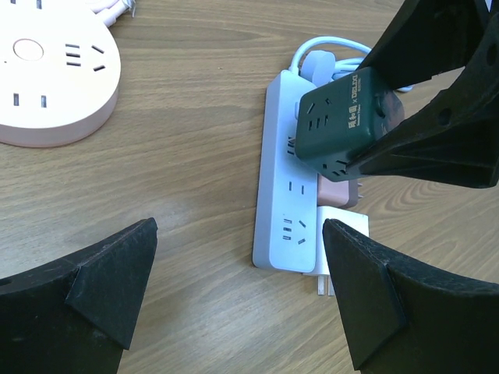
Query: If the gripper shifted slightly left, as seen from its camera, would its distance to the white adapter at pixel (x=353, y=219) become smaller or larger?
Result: larger
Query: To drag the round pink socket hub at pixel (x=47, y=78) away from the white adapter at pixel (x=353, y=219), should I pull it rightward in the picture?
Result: no
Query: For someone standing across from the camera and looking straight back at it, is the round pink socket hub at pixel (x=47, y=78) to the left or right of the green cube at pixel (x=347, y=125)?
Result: right
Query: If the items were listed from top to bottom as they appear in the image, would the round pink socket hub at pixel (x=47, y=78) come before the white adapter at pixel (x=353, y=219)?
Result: yes
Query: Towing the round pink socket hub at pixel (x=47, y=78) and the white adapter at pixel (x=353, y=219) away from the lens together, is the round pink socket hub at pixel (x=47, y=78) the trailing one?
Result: yes
